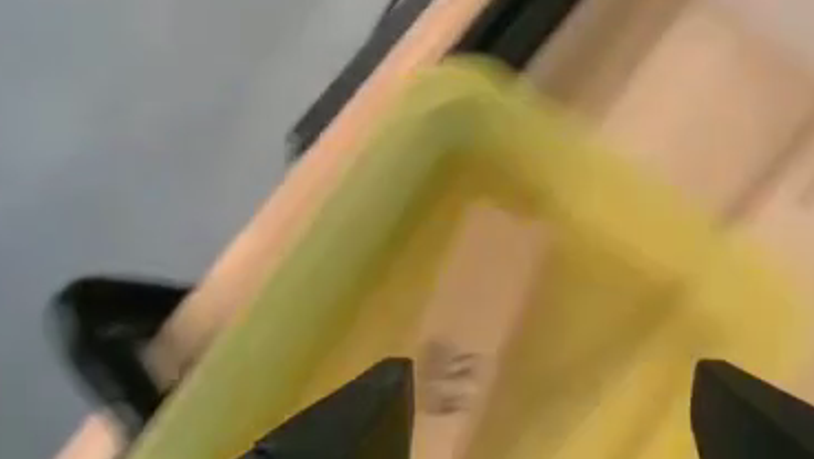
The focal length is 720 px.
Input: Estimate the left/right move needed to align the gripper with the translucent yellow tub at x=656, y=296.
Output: 4.2 centimetres right
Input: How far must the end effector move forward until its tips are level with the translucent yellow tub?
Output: about 13.0 centimetres
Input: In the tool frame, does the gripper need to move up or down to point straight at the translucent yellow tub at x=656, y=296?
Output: down
